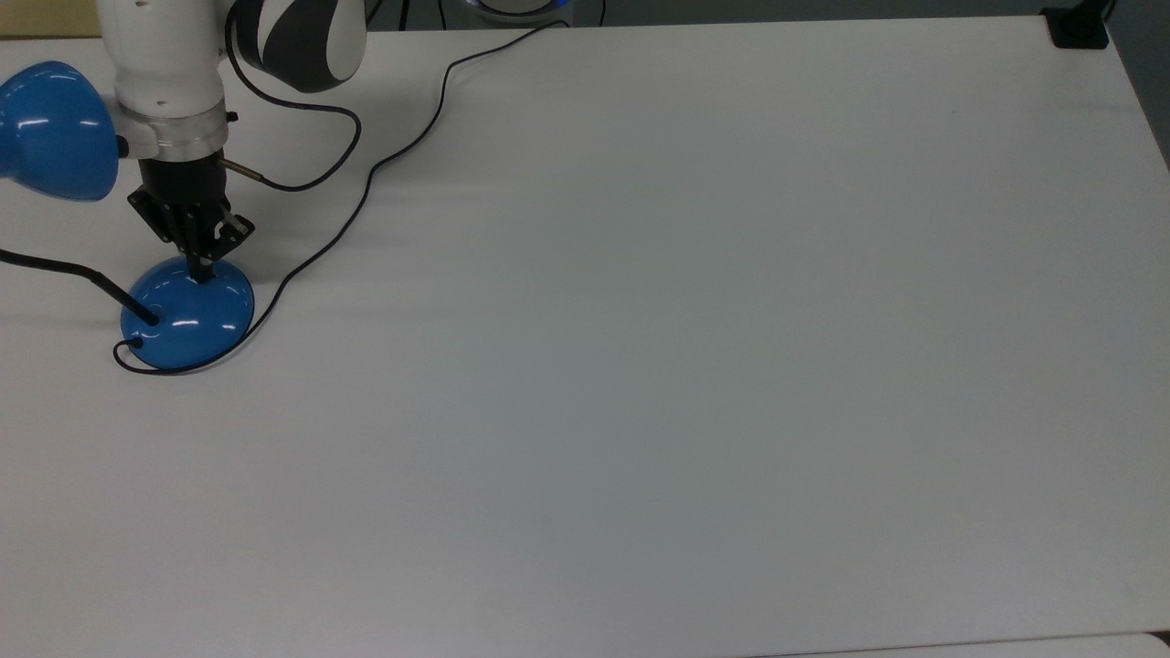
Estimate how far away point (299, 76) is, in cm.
70.7
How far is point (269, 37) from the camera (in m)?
0.691
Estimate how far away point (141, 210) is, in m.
0.819
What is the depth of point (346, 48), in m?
0.711
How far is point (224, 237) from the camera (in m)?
0.811
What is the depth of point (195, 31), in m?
0.651
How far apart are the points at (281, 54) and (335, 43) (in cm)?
4.7
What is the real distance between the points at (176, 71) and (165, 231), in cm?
22.6
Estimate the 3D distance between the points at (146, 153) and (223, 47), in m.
0.115
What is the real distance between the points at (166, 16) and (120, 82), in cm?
8.8
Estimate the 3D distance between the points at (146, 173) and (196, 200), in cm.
4.7
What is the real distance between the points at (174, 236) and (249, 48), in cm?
23.9
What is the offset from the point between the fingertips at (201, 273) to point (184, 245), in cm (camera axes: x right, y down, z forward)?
0.3, -2.6, -4.4
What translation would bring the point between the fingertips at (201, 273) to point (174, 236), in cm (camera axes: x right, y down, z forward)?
-0.9, -3.6, -4.1
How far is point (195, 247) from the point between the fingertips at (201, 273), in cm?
5.6
